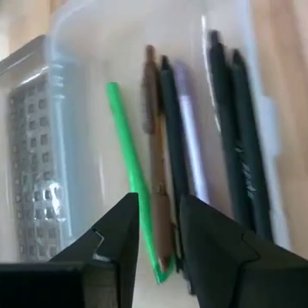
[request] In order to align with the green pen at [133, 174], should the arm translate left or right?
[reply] left
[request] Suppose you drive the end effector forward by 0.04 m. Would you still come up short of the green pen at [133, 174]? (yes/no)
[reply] yes
